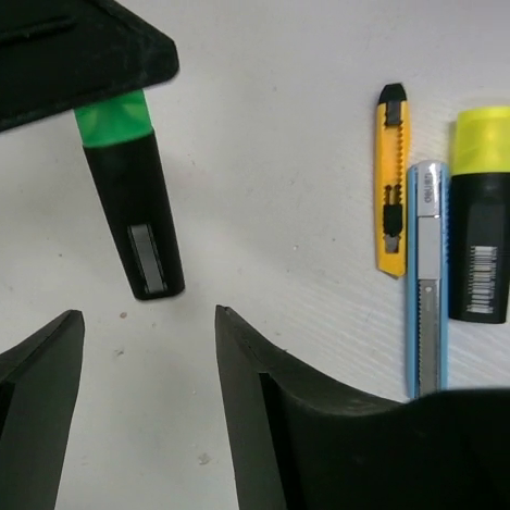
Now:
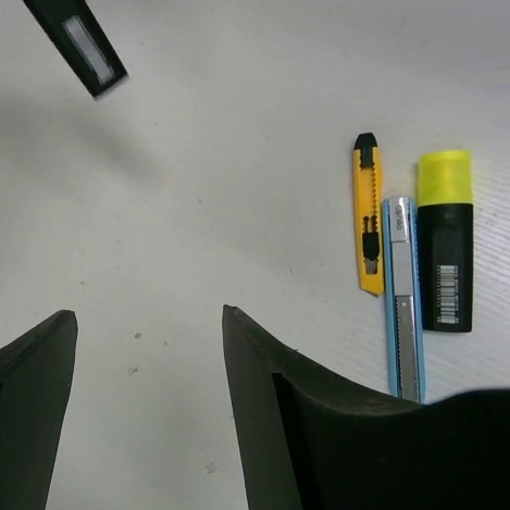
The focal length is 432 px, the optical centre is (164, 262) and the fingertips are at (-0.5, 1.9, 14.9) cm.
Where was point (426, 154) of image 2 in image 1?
[466, 112]
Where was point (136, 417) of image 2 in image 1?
[122, 402]
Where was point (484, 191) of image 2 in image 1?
out of view
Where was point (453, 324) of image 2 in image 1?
[486, 314]
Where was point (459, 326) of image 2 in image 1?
[492, 317]
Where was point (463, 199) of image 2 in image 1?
[506, 167]
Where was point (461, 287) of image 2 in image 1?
[498, 271]
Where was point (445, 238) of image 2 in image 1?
[483, 214]
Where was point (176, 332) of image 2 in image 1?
[165, 313]
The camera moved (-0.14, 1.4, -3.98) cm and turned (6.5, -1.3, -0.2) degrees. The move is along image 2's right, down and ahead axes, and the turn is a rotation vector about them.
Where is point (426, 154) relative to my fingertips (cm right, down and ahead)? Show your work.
Match in image 1: (466, 112)
Lens distortion: small
Corrected for the turn = (466, 112) rotated by (-6.5, 1.3, 0.2) degrees = (471, 164)
Parallax in x = 471 - 426 = 45 px
Pixels from centre = 471 - 164 = 307 px
Depth = (focal length · move right - pixels from centre · move ahead) / parallax = (432 · (-0.14) - 307 · (-3.98)) / 45 = (-60.48 - (-1221.86)) / 45 = 1161.38 / 45 = 25.8 cm
Right of the camera ≈ 15.9 cm
Down from the camera ≈ -6.5 cm
From the fingertips = (right, down, depth) - fingertips = (15.9, -6.5, 25.8) - (-0.5, 1.9, 14.9) = (16.4, -8.4, 10.9) cm
Between the fingers? no
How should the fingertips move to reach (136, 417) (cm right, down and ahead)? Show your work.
Match in image 1: (122, 402)
Lens distortion: small
Corrected for the turn = (122, 402) rotated by (-6.5, 1.3, 0.2) degrees = (130, 458)
Parallax in y = 458 - 417 = 41 px
Pixels from centre = 458 - 262 = 196 px
Depth = (focal length · move down - pixels from centre · move ahead) / parallax = (432 · 1.4 - 196 · (-3.98)) / 41 = (604.8 - (-780.08)) / 41 = 1384.88 / 41 = 33.8 cm
Right of the camera = (x - centre x) · depth / focal length = (136 - 164) · 33.8 / 432 = -2.2 cm
Down from the camera = (y - centre y) · depth / focal length = (417 - 262) · 33.8 / 432 = 12.1 cm
From the fingertips = (right, down, depth) - fingertips = (-2.2, 12.1, 33.8) - (-0.5, 1.9, 14.9) = (-1.7, 10.2, 18.9) cm
Between the fingers? no
